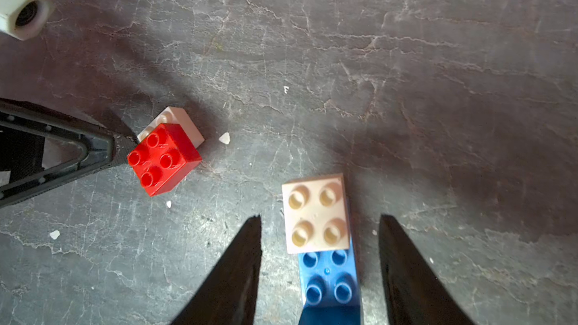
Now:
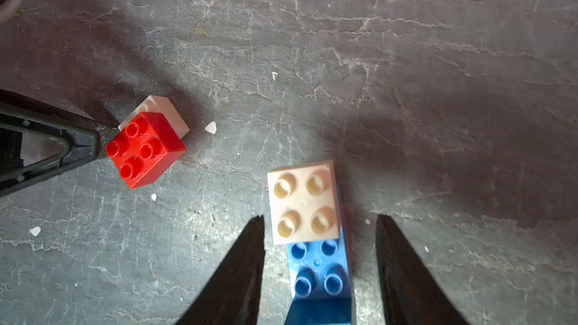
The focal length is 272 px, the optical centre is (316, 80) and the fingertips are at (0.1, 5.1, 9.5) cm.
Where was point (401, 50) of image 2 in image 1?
[407, 67]
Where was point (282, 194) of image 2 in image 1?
[296, 205]
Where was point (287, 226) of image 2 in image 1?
[301, 236]
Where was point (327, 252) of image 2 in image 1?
[337, 262]
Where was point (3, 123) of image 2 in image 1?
[28, 128]
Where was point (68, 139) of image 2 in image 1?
[86, 143]
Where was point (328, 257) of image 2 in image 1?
[338, 267]
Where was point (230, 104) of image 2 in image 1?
[243, 115]
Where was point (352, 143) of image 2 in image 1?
[360, 156]
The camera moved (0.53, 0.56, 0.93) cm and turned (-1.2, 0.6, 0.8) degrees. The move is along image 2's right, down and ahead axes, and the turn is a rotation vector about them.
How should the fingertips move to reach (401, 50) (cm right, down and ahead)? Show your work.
Same point in image 1: (407, 67)
Lens distortion: small, but non-square pixels can throw off triangulation
Estimated depth: about 19.2 cm
Right of the camera = (x - centre x) * depth / focal length = (401 - 316) * 19.2 / 272 = 6.0 cm
Down from the camera = (y - centre y) * depth / focal length = (50 - 80) * 19.2 / 272 = -2.1 cm
Offset = (right, down, depth) - fingertips = (6.0, -2.1, 19.2) - (0.1, 5.1, 9.5) = (5.9, -7.2, 9.7) cm
Between the fingers? no
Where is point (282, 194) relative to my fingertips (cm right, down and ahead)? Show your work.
Same point in image 1: (296, 205)
Lens distortion: small
Corrected for the turn = (296, 205) rotated by (1.2, -0.6, -0.8) degrees = (295, 199)
Shift in x = 295 - 282 = 13 px
Pixels from centre = 295 - 316 = -21 px
Depth = (focal length * move right - pixels from centre * move ahead) / shift = (272 * 0.53 - (-21) * 0.93) / 13 = (144.16 - (-19.53)) / 13 = 163.69 / 13 = 12.6 cm
Right of the camera: about -1.5 cm
Down from the camera: about 4.9 cm
Offset = (right, down, depth) - fingertips = (-1.5, 4.9, 12.6) - (0.1, 5.1, 9.5) = (-1.6, -0.2, 3.1) cm
Between the fingers? no
